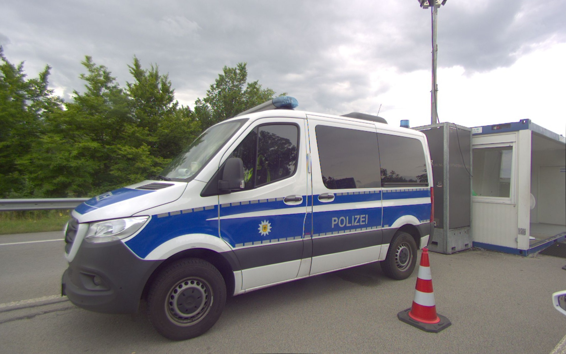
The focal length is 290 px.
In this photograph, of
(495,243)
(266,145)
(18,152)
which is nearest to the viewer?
(266,145)

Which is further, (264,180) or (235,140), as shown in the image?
(235,140)

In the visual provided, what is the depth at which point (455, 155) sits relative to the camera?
6377 millimetres

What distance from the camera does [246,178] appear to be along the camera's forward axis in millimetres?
4788

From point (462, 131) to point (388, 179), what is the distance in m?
3.92

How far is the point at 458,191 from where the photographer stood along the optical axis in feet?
21.3

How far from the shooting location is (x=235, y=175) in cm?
476

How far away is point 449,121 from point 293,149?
14.5 ft

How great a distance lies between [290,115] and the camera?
135 inches

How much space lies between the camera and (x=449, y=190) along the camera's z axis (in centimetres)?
632

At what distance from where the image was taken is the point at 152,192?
264cm

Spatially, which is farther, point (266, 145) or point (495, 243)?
point (495, 243)

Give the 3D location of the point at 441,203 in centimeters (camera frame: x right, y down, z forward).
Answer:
(331, 51, 616)

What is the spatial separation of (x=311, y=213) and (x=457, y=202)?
15.2 feet

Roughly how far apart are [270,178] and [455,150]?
15.8 ft

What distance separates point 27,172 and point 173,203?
13.9 m

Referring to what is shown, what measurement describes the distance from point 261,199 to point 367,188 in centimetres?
167

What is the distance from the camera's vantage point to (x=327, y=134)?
3.61m

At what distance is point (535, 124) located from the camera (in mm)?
6483

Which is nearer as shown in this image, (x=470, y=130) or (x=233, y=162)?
(x=233, y=162)

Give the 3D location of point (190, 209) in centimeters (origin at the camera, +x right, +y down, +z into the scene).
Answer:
(-86, 26, 266)

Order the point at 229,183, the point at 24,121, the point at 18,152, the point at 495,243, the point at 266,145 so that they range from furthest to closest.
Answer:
1. the point at 24,121
2. the point at 18,152
3. the point at 495,243
4. the point at 229,183
5. the point at 266,145

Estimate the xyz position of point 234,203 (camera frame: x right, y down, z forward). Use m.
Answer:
(-0.51, 0.24, 2.88)
